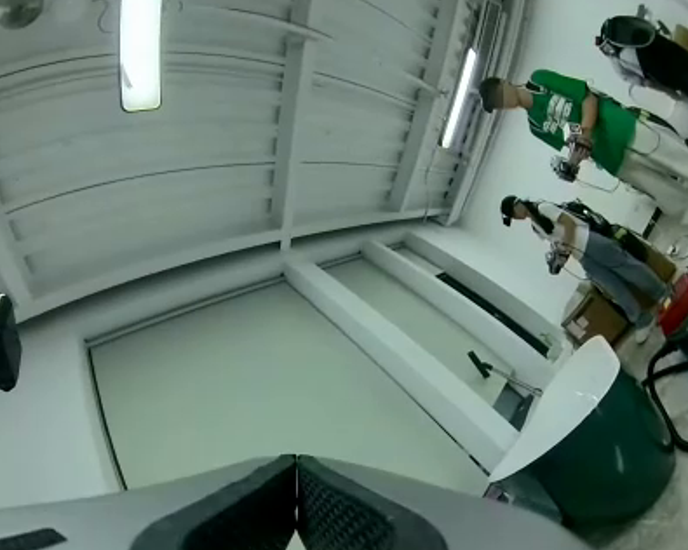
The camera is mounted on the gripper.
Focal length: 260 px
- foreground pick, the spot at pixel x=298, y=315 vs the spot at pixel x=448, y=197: the spot at pixel x=298, y=315
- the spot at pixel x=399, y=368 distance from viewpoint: 155cm
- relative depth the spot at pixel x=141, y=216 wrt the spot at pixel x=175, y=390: 30cm
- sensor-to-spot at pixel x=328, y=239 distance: 263cm
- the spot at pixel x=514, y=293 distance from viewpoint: 267cm
